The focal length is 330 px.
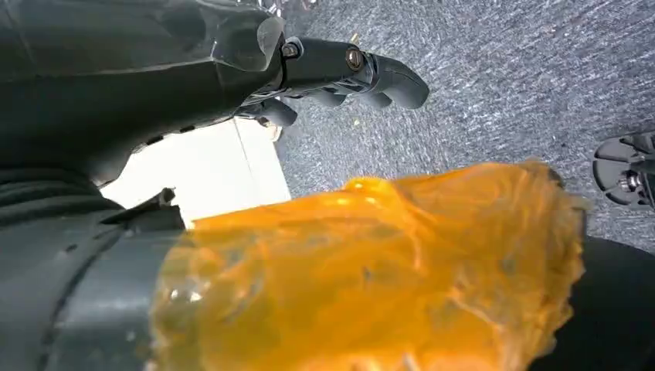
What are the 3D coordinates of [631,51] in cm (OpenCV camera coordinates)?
(40.8, -19.3, 45.5)

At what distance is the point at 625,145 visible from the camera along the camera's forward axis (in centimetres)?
47.2

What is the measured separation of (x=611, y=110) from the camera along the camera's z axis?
1.603 feet

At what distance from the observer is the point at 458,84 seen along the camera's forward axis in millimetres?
649

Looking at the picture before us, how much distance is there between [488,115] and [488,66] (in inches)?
3.48

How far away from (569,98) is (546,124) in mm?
51

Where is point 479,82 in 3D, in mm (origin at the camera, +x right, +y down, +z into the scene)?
(268, -204, 619)

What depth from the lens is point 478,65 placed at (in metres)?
0.612

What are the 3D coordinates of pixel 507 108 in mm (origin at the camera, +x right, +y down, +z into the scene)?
(309, -149, 595)

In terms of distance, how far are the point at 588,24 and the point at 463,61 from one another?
194 millimetres

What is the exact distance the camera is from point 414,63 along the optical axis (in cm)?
70.6

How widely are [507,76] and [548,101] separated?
0.269 ft

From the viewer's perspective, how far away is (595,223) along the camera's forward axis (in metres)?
0.546

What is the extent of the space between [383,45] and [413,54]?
0.084 m

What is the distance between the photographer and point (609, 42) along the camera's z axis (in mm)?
468

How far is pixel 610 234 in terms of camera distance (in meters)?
0.536

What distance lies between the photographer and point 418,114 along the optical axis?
2.413 ft

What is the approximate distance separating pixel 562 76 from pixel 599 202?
0.697 ft
